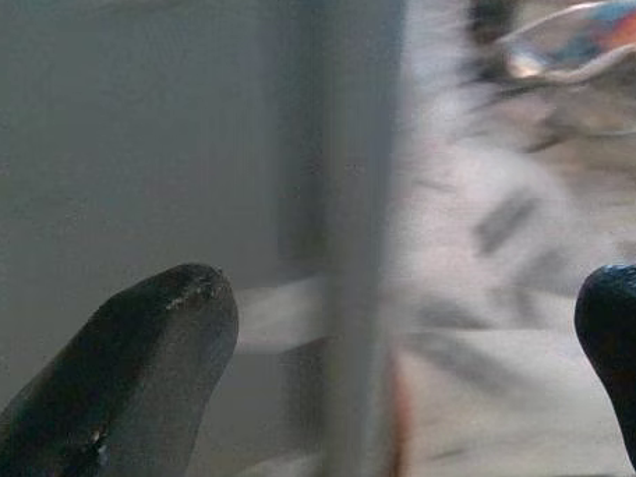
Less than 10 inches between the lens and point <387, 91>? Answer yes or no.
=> yes
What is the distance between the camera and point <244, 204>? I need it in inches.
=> The camera is 7.4 inches from point <244, 204>.
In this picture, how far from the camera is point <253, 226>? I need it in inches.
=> Roughly 7.7 inches.
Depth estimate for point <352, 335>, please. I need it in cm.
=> About 23.6 centimetres from the camera.
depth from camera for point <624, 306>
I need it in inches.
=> Roughly 3.3 inches from the viewpoint.
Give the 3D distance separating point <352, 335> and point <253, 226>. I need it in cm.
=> Close to 7.1 centimetres.
